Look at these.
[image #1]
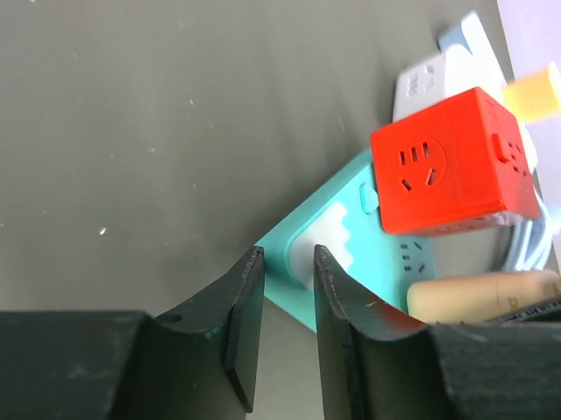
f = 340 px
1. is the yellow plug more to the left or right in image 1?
Right.
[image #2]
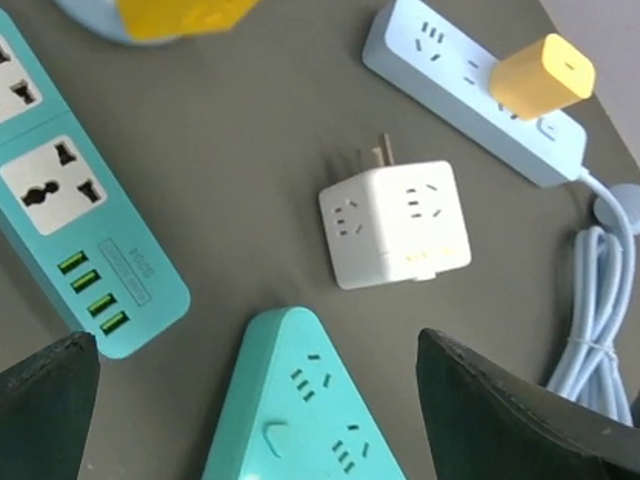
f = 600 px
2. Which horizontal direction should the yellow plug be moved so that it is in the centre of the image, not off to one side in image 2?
Left.
